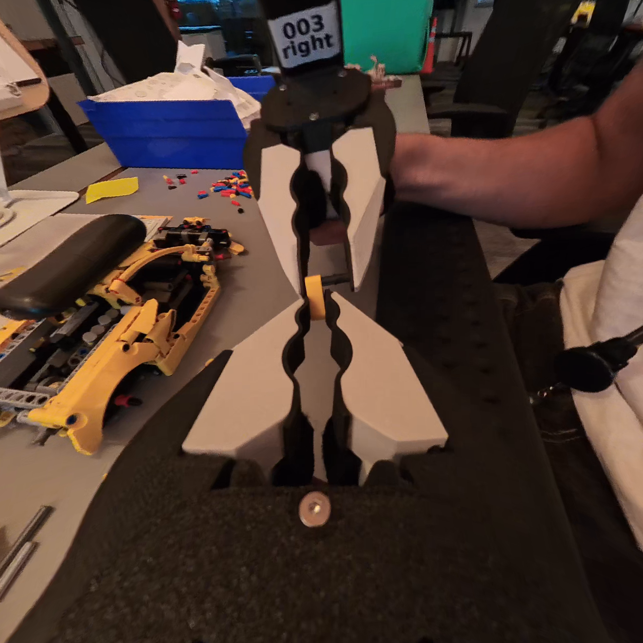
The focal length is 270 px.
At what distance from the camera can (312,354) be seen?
0.720 feet

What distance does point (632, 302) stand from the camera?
0.195 metres

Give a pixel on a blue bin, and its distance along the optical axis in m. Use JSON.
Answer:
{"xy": [167, 135], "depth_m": 0.463}

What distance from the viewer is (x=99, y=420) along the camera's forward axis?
0.155 meters

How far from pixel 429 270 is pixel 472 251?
5.6 cm

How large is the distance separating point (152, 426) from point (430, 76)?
5.806 meters

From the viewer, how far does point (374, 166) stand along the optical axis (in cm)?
14.8

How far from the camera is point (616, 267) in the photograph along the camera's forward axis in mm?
207

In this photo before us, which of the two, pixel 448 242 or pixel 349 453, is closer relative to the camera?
pixel 349 453

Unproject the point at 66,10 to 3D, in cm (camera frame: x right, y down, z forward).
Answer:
(-304.6, -370.5, 321.8)

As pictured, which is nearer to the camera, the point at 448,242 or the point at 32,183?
the point at 448,242

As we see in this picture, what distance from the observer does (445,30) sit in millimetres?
4514

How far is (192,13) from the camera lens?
4075 millimetres

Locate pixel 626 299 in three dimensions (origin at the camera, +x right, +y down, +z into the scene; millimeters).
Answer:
(224, -16, 199)

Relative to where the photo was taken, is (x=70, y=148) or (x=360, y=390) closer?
(x=360, y=390)

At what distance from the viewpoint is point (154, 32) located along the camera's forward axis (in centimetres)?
112.8

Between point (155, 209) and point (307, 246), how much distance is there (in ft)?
1.166

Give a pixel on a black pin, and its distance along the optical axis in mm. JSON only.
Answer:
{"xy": [336, 278], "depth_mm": 140}

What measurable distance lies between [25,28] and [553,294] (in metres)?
5.197

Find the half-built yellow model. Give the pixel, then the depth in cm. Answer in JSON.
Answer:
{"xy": [132, 320], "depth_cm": 19.1}
